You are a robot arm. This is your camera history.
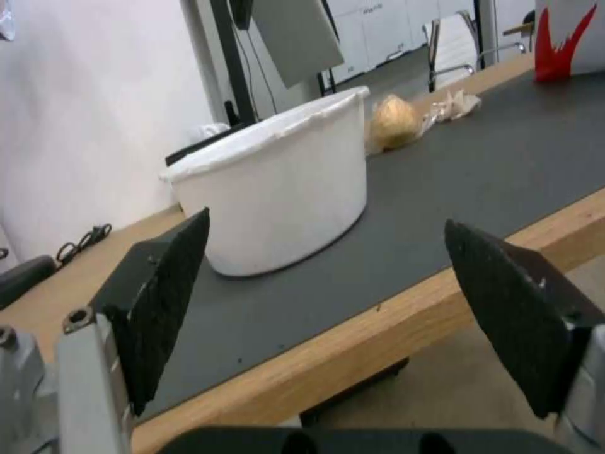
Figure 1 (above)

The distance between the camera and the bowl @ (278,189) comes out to 24.9 cm.
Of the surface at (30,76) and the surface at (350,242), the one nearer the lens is the surface at (350,242).
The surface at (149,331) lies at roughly 8.2 cm from the camera.
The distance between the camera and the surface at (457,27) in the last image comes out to 252.6 cm.
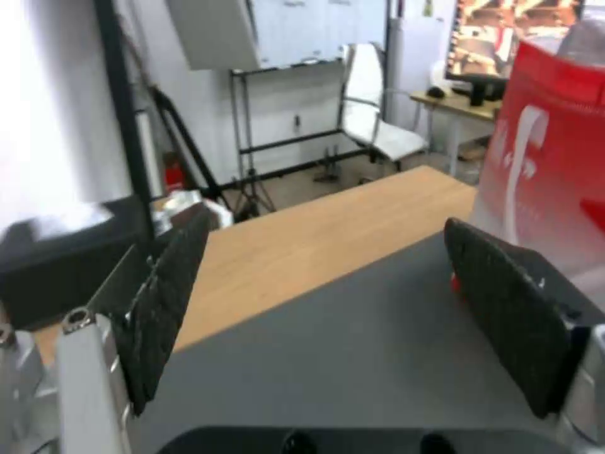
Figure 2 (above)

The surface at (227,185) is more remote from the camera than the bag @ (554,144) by 271.1 cm.
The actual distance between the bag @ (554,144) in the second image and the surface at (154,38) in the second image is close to 274.2 cm.
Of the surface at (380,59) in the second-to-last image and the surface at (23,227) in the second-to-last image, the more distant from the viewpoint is the surface at (380,59) in the second-to-last image.
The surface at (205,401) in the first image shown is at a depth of 18.6 cm.
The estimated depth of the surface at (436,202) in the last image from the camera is 73.9 cm.
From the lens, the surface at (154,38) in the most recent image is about 240.2 cm away.
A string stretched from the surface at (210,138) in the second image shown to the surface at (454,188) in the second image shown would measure 245.3 cm.
